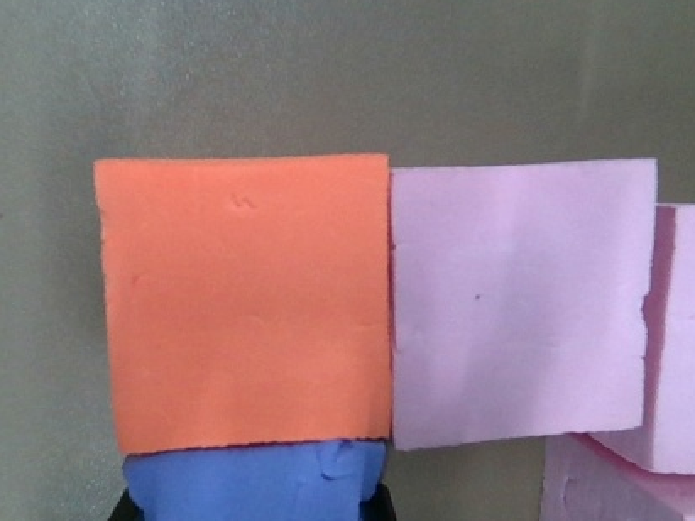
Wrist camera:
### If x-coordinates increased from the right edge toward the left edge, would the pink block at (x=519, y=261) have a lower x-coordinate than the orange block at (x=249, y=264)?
yes

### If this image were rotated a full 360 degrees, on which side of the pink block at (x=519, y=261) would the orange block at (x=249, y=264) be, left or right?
left

